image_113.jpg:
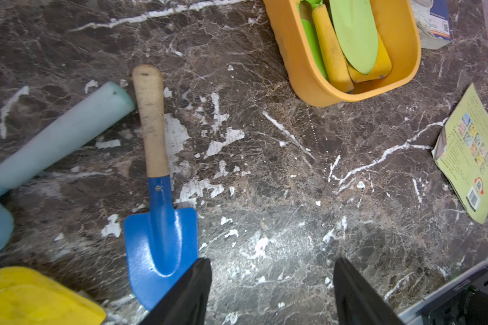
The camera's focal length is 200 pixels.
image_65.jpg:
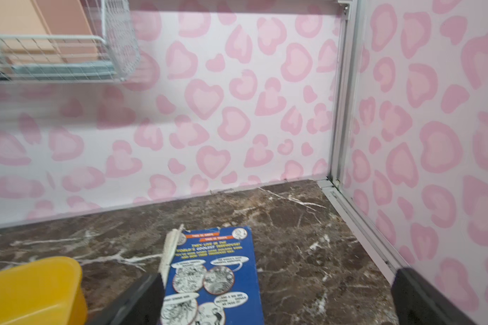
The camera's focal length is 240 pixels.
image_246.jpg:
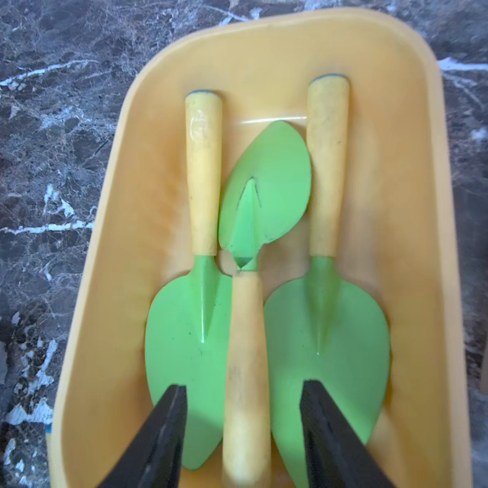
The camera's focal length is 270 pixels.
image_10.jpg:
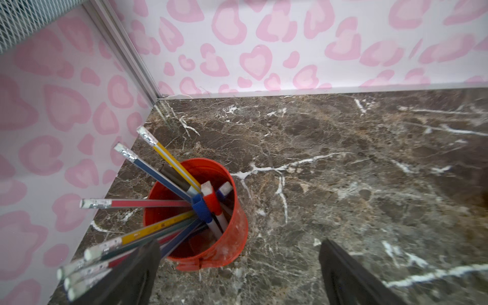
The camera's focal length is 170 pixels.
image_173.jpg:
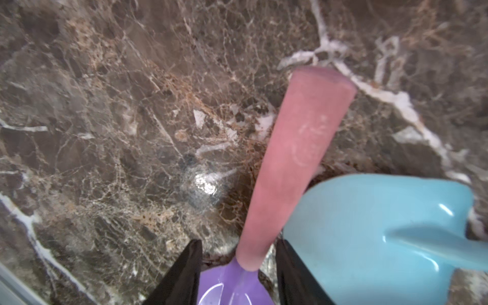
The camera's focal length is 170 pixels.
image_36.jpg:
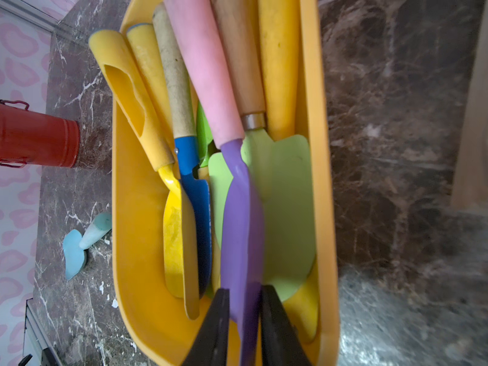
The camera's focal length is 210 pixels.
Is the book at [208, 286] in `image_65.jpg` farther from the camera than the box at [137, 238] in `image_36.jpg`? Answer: Yes.
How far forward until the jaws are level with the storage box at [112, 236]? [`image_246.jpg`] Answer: 7.4cm.
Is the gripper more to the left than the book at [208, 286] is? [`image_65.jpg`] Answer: No.
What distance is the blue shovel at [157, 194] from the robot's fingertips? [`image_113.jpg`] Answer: 13.4cm.
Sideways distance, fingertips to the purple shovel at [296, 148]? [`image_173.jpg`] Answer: 2.3cm to the right.
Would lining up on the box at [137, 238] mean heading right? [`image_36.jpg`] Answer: No.
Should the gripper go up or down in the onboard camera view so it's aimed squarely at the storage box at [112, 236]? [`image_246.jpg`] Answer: Up.
